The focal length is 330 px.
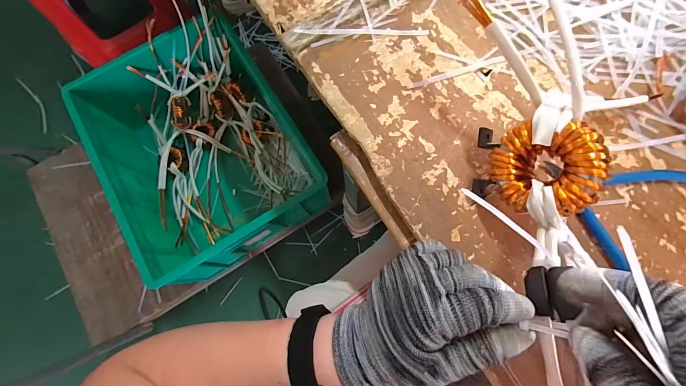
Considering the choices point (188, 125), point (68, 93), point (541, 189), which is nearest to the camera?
point (541, 189)

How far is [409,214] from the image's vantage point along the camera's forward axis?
0.30 metres

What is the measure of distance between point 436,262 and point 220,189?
78.8 cm

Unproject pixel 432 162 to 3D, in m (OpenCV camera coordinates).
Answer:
(0.086, -0.030, 0.314)

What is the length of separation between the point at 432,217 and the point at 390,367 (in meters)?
0.14

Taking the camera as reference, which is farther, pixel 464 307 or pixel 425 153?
pixel 425 153

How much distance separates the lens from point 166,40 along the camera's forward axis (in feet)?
2.56

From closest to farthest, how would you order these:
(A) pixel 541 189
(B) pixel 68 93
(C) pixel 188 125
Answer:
(A) pixel 541 189, (B) pixel 68 93, (C) pixel 188 125

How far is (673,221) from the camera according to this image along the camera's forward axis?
29.6 cm

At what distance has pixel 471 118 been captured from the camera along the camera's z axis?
323 mm

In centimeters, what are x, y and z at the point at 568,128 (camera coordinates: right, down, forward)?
(16.3, -4.7, 23.8)

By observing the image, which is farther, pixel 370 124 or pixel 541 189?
pixel 370 124

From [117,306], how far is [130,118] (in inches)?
20.85

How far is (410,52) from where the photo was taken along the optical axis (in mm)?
339

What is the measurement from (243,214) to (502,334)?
76.2 centimetres

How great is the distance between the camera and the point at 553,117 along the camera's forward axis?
0.792 feet

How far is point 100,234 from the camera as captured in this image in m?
0.92

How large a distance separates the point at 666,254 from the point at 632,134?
11.3cm

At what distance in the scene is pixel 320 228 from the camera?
40.41 inches

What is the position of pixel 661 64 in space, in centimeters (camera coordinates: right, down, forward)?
(31.5, -12.7, 32.3)

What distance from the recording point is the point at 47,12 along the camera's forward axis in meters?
0.91

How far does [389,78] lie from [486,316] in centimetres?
23.9

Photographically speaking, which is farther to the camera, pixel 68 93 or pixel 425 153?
pixel 68 93
